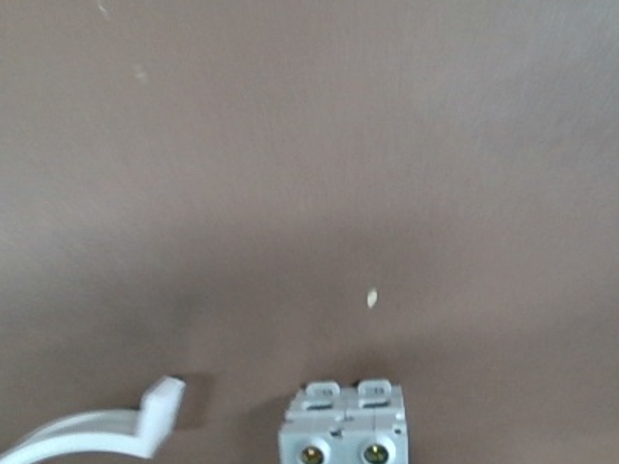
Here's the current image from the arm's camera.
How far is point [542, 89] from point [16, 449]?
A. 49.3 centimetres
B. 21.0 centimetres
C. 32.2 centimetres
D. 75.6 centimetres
B
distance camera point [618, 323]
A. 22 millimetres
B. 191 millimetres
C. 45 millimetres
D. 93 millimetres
B
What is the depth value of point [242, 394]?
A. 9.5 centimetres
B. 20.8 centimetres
B
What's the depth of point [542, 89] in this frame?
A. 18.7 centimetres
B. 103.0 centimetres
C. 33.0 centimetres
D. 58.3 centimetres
A
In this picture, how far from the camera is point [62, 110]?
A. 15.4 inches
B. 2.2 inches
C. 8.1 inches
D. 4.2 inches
C
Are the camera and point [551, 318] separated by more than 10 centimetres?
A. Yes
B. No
A
